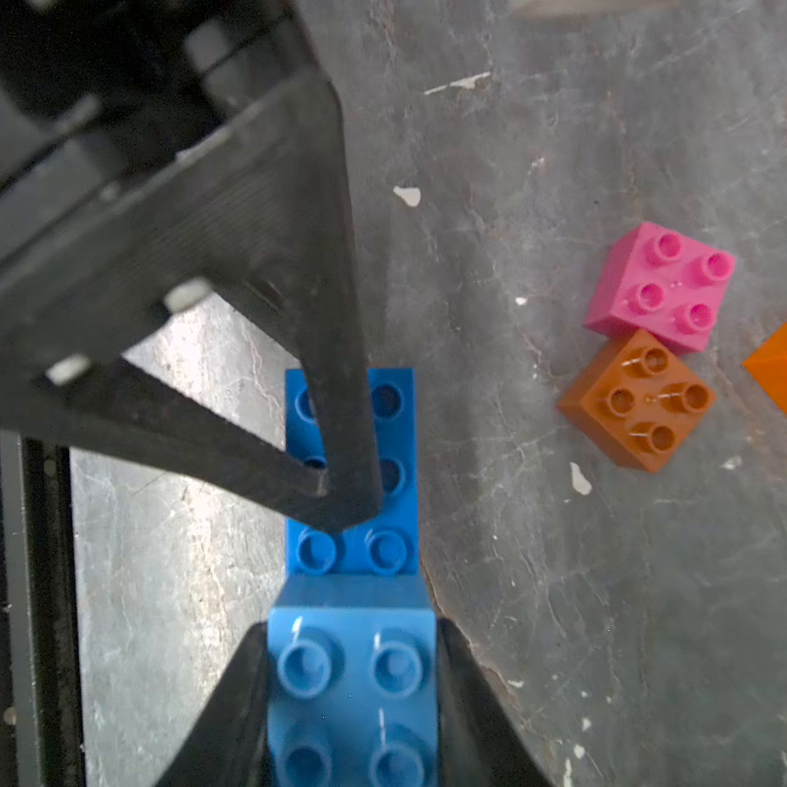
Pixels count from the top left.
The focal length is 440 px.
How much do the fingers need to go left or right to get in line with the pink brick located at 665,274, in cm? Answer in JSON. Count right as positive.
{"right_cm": 10.2}
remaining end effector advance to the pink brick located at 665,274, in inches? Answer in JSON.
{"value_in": 3.3}
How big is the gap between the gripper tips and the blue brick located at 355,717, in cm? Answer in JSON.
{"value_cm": 1.7}
